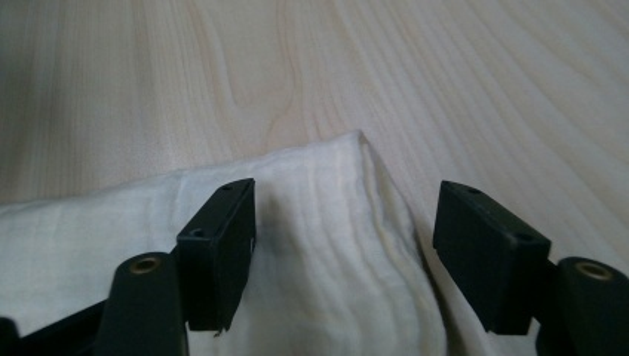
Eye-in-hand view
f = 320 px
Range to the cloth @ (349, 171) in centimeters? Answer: 12.5
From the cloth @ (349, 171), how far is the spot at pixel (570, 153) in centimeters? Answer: 8.5
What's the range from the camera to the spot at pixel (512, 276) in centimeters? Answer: 6.6
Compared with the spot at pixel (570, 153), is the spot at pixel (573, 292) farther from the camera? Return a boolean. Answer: false
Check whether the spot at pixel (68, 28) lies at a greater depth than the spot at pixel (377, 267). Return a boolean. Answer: true
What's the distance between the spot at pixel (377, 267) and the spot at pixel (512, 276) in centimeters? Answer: 4.9
